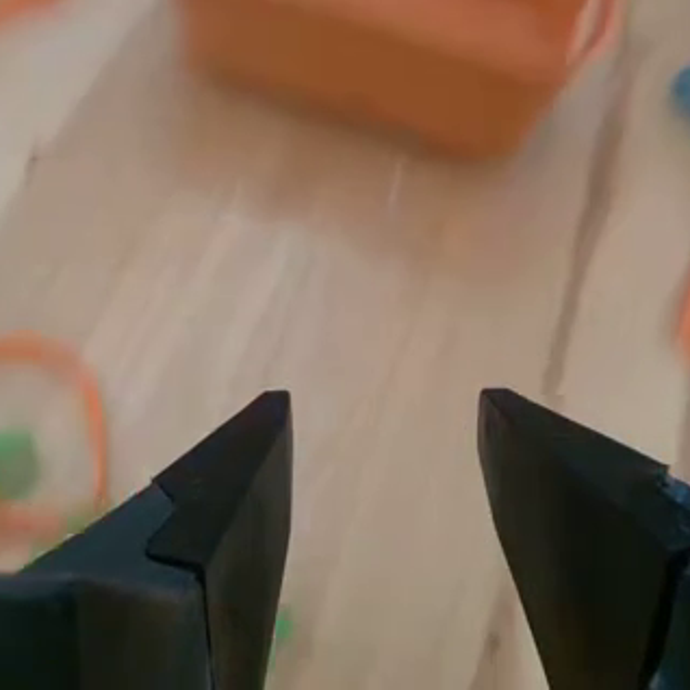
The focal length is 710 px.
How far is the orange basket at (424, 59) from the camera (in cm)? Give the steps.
Actual size ~ 14.3 cm
Opposite edges: (185, 32), (612, 32)
Size in the image = 612 - 185 = 427 px
Depth = focal length * actual size / size in the image = 710 * 14.3 / 427 = 23.8 cm
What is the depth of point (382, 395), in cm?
22.1
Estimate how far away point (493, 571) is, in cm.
20.2
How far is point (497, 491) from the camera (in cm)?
9.4
